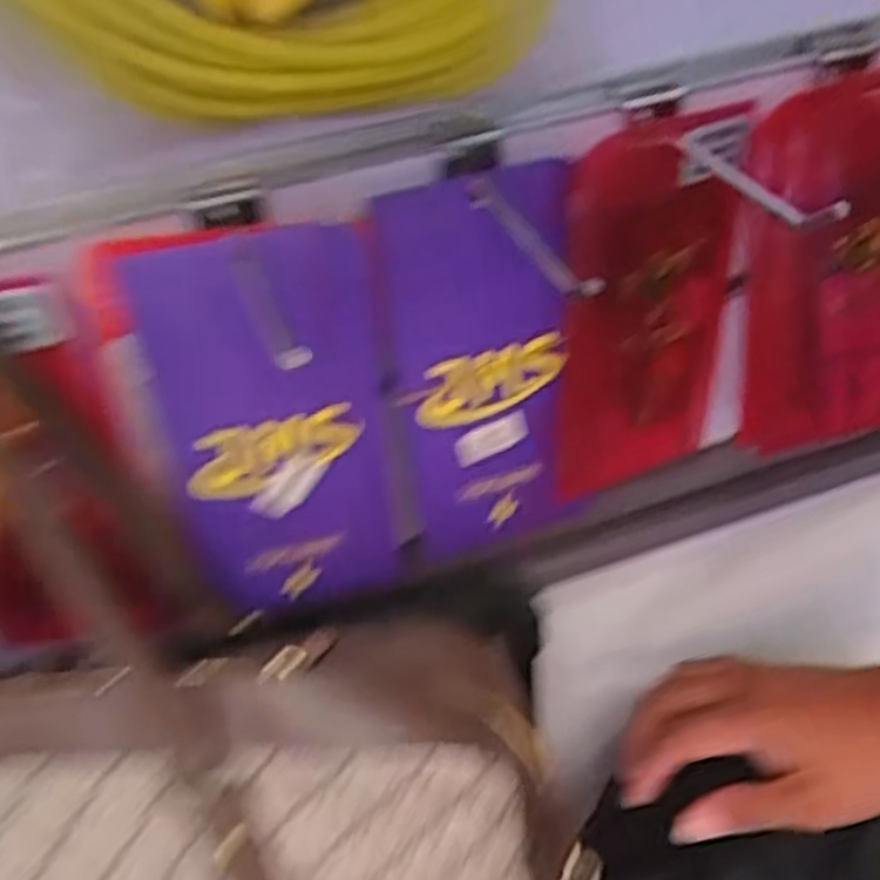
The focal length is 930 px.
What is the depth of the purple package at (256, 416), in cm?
35.8
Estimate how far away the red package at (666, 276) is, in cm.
39.2
